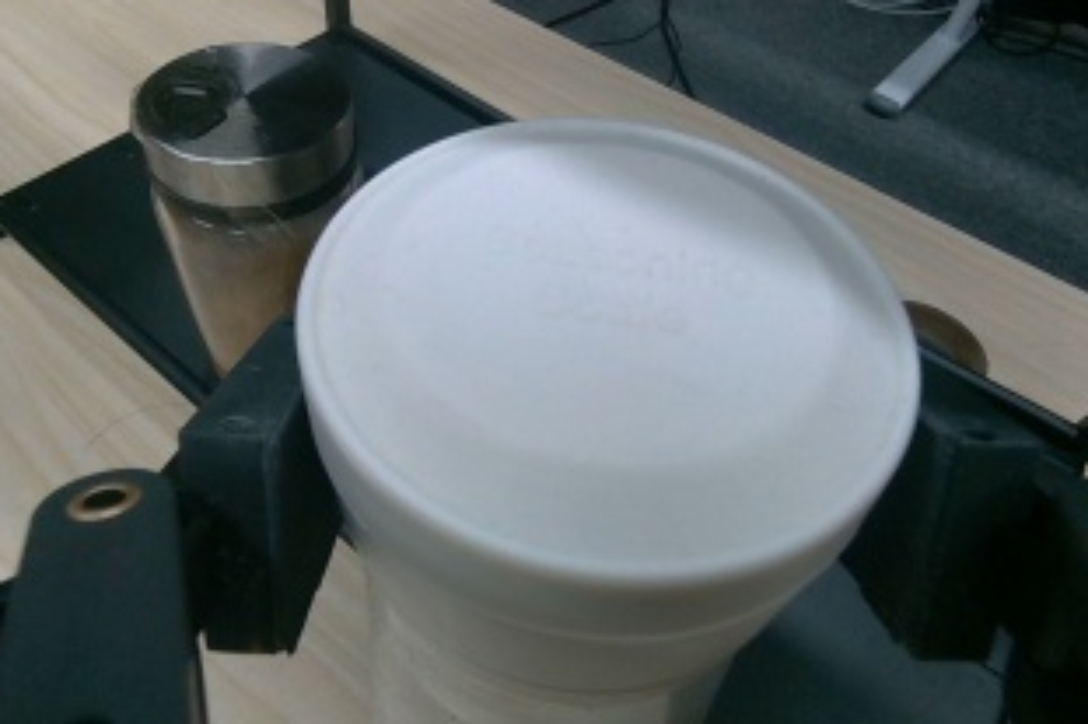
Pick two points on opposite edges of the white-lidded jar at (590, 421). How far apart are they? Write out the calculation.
Real size ≈ 5.2 cm
Opposite edges: (313, 421), (911, 421)
Apparent size = 911 − 313 = 598 px
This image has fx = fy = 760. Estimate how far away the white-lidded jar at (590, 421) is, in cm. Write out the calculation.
Depth = focal length × real size ÷ apparent size = 760 × 5.2 ÷ 598 = 6.6 cm
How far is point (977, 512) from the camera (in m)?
0.071
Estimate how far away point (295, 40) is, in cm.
49.4
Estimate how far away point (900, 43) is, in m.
1.885
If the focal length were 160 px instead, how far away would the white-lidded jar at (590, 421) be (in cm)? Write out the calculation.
Depth = focal length × real size ÷ apparent size = 160 × 5.2 ÷ 598 = 1.4 cm
